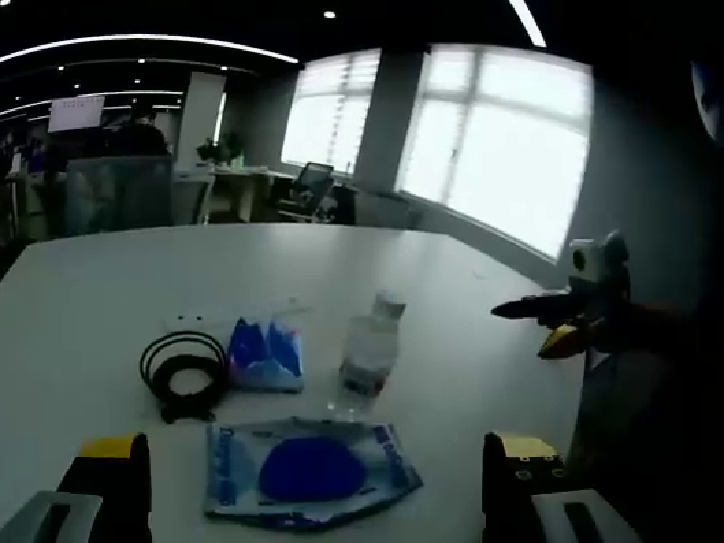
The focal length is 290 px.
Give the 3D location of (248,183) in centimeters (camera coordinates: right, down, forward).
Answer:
(-158.1, -128.1, 379.4)

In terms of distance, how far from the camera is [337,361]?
0.441 meters

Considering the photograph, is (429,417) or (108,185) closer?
(429,417)

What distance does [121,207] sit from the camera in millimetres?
787

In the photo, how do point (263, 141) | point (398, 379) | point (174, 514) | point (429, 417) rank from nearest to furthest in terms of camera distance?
point (174, 514) → point (429, 417) → point (398, 379) → point (263, 141)

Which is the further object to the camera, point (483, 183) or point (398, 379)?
point (483, 183)

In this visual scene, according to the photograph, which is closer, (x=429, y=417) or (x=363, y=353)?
(x=363, y=353)

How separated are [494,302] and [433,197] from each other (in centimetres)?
200.5

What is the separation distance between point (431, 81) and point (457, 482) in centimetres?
320.5

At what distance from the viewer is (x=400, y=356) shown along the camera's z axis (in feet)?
1.624

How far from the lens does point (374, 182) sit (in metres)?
3.183

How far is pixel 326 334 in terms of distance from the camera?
1.647 feet

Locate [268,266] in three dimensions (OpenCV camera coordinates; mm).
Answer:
(-235, -16, 712)

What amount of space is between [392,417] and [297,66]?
18.156ft

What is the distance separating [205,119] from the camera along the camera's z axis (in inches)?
178.53

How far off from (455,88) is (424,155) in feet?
2.602

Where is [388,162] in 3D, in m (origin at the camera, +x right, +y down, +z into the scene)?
(0.302, -1.195, 3.013)

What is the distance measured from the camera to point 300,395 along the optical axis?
1.172 ft

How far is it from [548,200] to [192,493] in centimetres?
240.9

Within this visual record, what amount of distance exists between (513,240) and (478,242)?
0.322m

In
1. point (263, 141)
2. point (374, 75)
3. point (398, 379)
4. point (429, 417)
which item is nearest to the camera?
point (429, 417)

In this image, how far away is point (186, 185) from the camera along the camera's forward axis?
1.135 m

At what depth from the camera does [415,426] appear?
13.91 inches
